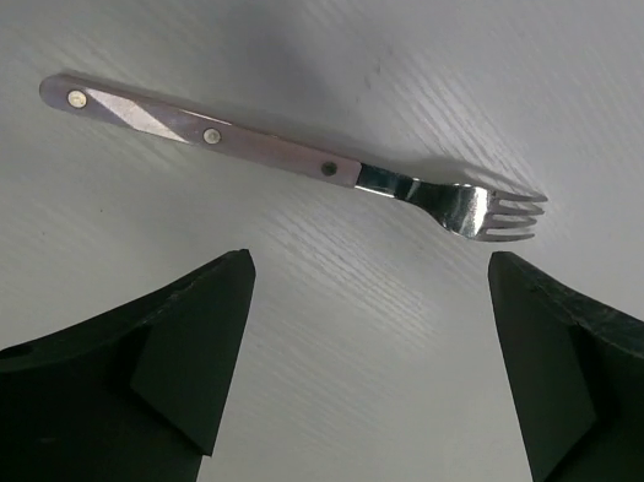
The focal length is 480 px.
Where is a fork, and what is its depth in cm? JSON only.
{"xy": [476, 214], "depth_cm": 21.7}
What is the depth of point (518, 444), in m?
0.303
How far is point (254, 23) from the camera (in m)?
0.174
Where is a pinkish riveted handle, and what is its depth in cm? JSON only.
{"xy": [68, 92], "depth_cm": 16.7}
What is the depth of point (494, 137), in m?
0.214
